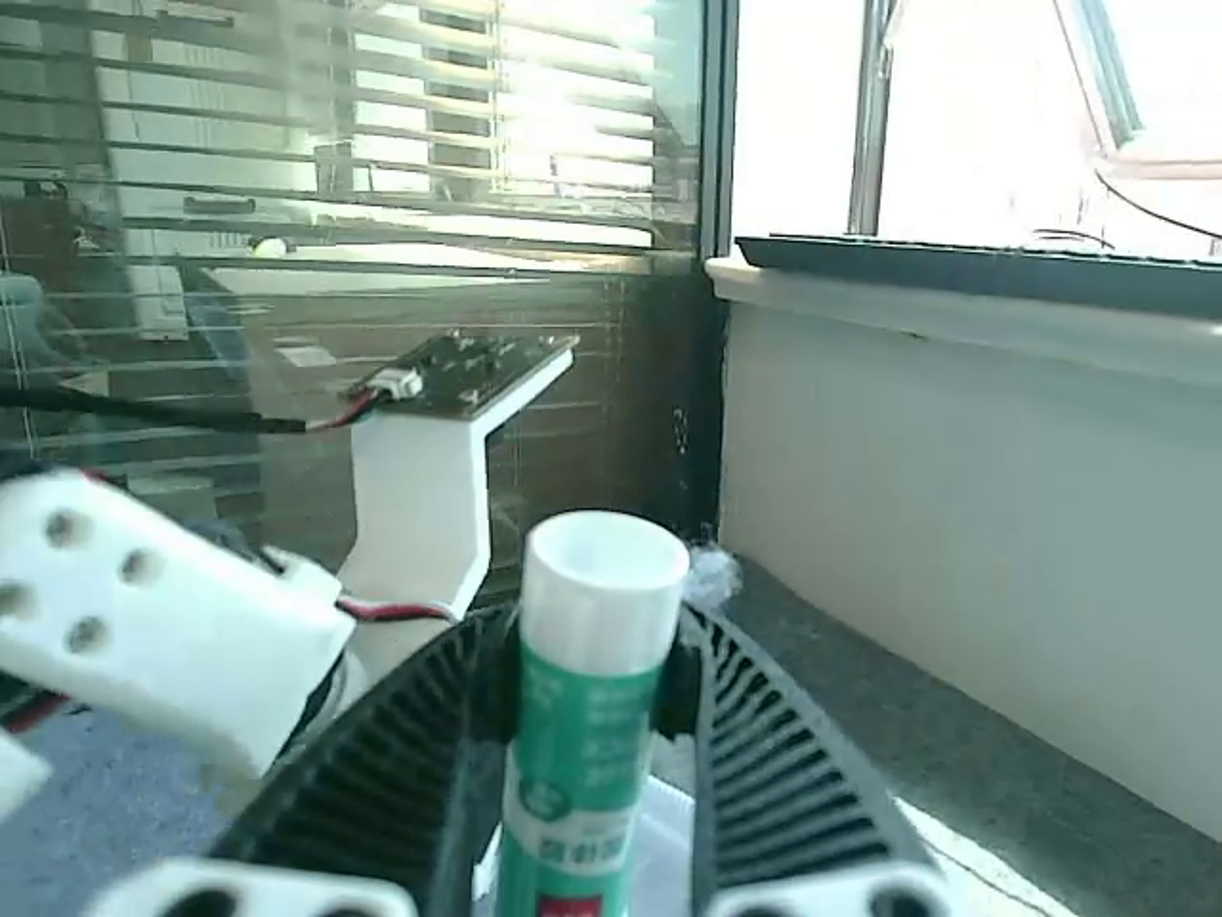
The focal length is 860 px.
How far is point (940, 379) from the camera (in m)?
0.57
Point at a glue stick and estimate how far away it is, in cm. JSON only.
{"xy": [581, 753], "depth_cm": 11.0}
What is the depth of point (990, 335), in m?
0.51
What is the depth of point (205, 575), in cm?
11.7
